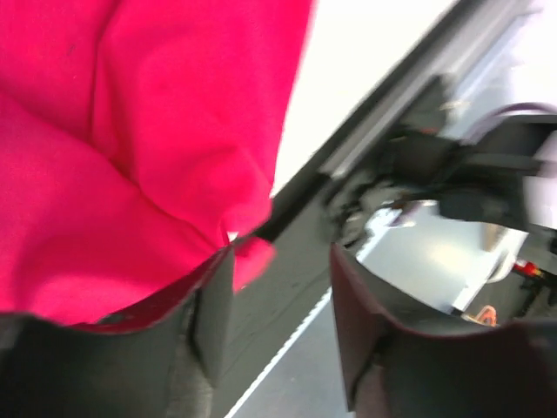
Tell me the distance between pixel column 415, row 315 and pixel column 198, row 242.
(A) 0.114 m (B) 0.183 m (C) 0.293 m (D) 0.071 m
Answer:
B
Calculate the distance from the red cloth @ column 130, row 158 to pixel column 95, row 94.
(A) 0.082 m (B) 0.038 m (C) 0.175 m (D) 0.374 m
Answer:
B
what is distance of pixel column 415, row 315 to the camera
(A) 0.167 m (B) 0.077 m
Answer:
B
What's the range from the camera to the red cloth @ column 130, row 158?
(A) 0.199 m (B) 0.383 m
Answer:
A
